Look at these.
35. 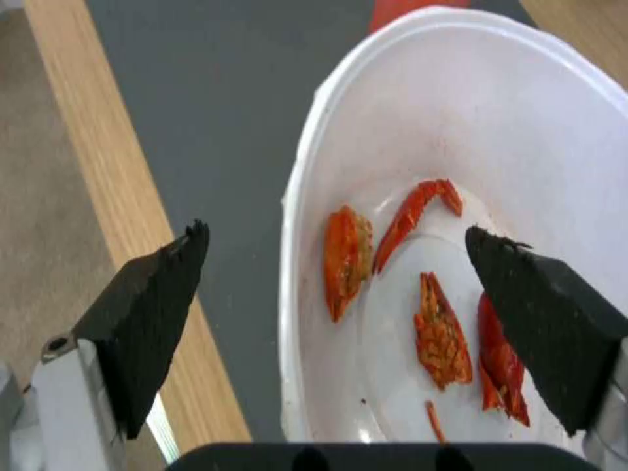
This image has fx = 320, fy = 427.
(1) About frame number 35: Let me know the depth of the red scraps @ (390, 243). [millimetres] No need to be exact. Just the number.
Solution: 215
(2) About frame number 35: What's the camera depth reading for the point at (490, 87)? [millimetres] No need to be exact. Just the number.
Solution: 197
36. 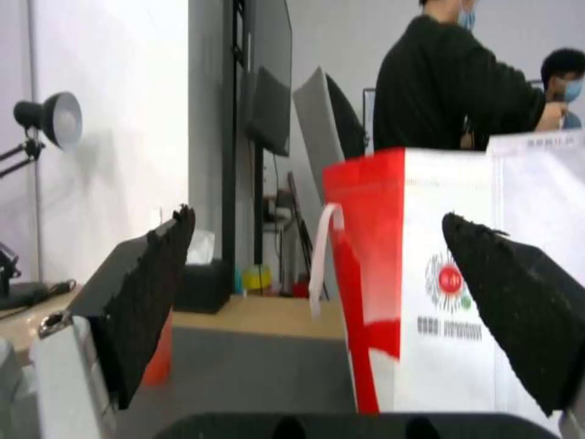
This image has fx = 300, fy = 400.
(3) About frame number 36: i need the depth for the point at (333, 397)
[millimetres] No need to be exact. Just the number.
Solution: 495
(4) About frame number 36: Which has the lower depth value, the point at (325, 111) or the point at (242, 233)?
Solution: point at (242, 233)
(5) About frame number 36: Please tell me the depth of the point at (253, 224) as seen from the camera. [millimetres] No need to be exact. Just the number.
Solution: 1636
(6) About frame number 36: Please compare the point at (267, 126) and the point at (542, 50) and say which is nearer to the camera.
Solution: point at (267, 126)
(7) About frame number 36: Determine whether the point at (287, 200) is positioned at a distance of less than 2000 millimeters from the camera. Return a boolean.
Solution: false
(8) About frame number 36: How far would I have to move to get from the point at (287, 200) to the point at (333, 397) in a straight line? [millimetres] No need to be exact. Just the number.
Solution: 2243
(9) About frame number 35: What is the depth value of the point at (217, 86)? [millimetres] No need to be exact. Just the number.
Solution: 237
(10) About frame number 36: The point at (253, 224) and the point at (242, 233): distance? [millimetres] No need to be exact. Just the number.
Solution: 208
